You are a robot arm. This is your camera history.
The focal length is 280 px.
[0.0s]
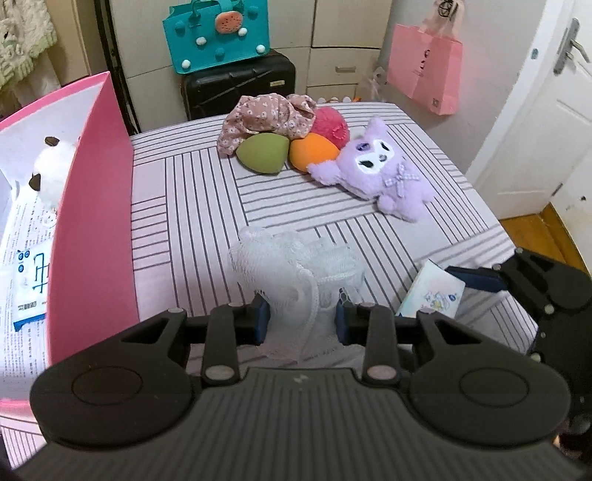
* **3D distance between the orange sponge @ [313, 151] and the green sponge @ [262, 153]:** 5 cm
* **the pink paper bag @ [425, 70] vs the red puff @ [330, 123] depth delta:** 45 cm
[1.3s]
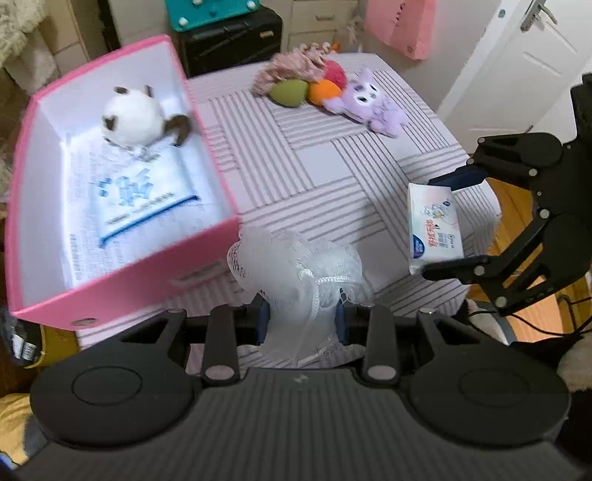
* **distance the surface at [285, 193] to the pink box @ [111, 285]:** 20 cm
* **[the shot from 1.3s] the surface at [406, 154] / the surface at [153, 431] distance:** 39 cm
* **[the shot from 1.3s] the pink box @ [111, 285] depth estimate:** 15 cm
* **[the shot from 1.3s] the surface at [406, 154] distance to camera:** 35 cm
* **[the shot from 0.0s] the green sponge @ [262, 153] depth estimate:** 25 cm
